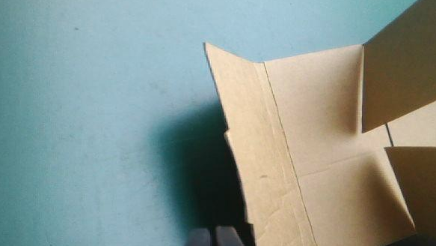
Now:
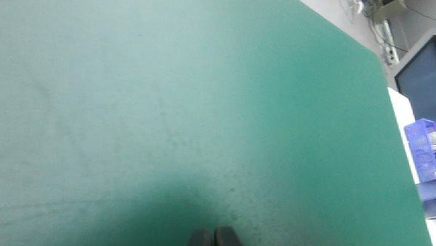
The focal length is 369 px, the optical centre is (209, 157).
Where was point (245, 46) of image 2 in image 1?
out of view
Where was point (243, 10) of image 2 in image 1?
out of view
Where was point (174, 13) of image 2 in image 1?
out of view
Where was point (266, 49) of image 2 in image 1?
out of view
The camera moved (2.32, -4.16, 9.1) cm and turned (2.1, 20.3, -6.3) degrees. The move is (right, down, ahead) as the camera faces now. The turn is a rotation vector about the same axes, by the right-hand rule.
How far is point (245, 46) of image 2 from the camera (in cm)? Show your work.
Same point in image 1: out of view, so can't triangulate
Depth by eye ≈ 43.1 cm
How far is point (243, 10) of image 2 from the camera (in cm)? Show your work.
Same point in image 1: out of view, so can't triangulate
Depth by eye ≈ 45.0 cm
